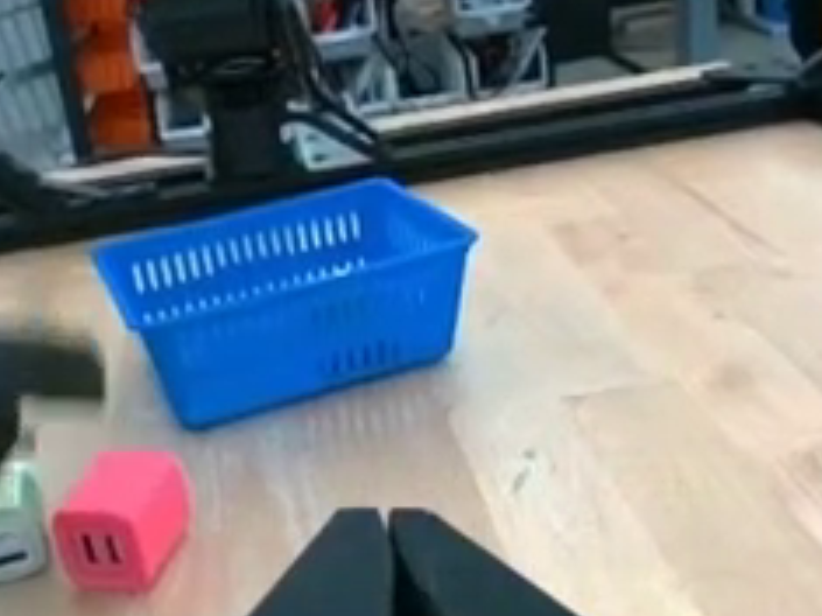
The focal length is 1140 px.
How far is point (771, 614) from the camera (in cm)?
32.7
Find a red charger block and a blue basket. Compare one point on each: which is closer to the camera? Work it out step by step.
Red charger block: at (120, 516), depth ≈ 37.4 cm
Blue basket: at (285, 299), depth ≈ 46.3 cm
Comparison: 37.4 < 46.3
Answer: red charger block
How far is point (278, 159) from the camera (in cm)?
72.5
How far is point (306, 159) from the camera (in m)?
0.729
